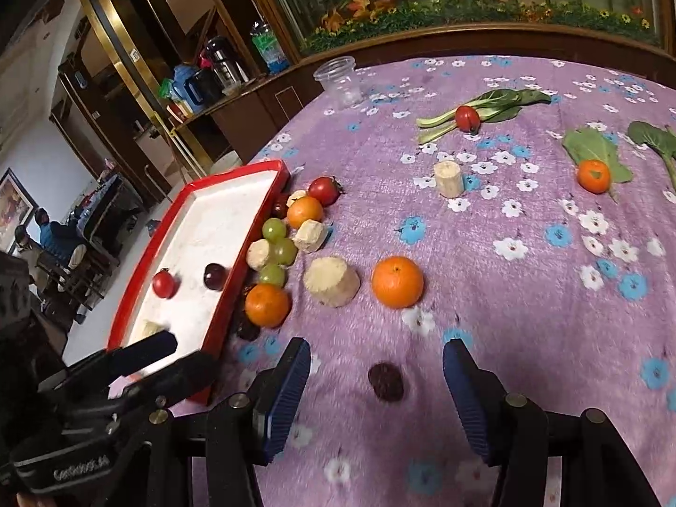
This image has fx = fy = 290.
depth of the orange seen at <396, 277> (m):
0.190
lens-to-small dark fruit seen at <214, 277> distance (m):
0.262
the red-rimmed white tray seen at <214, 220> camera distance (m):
0.350
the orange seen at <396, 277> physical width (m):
0.035
